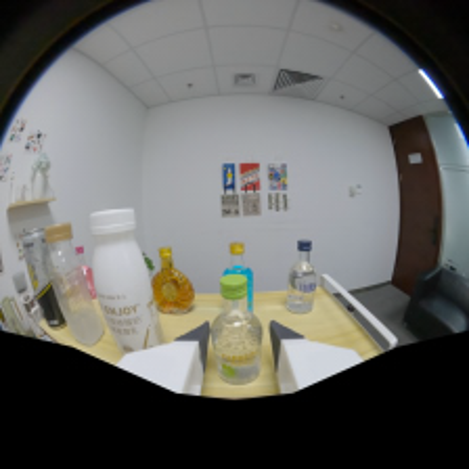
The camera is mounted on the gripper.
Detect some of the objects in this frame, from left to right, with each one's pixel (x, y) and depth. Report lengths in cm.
white plastic bottle: [124, 292]; 11.0 cm
glass bottle gold cap: [166, 252]; 22.5 cm
amber liquor bottle: [172, 289]; 22.8 cm
clear bottle green cap: [231, 287]; 11.3 cm
blue liquid bottle: [237, 266]; 22.1 cm
glass bottle gold cap: [237, 248]; 21.9 cm
clear bottle blue cap: [302, 246]; 21.8 cm

